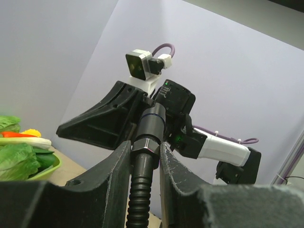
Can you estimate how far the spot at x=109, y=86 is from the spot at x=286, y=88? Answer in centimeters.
79.0 centimeters.
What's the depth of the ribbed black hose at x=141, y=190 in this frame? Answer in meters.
0.114 meters.
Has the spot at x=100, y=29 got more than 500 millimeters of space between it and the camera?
Yes.
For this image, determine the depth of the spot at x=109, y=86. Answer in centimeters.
93.4 centimeters.
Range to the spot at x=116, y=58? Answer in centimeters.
92.6 centimeters.
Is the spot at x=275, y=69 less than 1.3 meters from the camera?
Yes.
